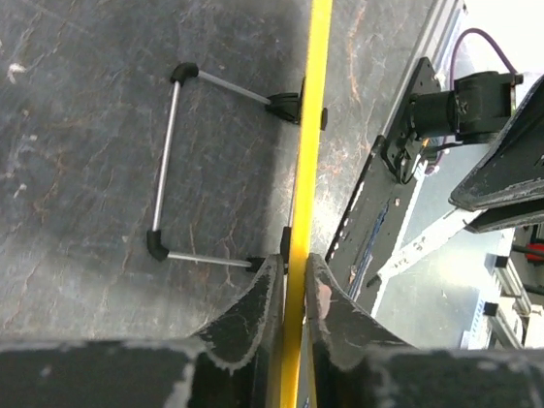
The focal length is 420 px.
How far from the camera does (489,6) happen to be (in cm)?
73.5

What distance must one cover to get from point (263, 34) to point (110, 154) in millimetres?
194

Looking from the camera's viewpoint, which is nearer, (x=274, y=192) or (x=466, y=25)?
(x=274, y=192)

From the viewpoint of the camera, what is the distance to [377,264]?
548 mm

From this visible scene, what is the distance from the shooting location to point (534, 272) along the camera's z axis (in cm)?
299.3

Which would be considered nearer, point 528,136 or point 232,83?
point 528,136

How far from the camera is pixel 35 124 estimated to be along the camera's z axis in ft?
0.896

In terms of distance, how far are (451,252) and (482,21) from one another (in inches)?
17.31

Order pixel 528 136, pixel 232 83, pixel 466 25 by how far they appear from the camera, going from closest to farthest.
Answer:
pixel 528 136 < pixel 232 83 < pixel 466 25

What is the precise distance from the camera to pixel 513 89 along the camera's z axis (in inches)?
18.91

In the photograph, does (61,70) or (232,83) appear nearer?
(61,70)

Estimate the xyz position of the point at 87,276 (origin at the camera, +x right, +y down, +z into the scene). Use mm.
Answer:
(-126, 50, 296)

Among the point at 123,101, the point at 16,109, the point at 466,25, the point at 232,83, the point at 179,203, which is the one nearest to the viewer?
the point at 16,109

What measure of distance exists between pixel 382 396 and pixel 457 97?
574 mm

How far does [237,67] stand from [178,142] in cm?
9.5

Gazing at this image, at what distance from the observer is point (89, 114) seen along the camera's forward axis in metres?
0.296

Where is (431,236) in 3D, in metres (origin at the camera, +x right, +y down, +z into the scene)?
(0.072, 0.015, 0.186)

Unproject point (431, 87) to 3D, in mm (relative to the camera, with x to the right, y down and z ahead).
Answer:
(245, -179, 631)

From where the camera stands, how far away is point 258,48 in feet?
1.316

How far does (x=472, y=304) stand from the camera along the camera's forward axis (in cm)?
78.7

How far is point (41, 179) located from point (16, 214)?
26 mm

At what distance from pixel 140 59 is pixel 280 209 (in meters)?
0.188

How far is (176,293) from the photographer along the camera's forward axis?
343mm
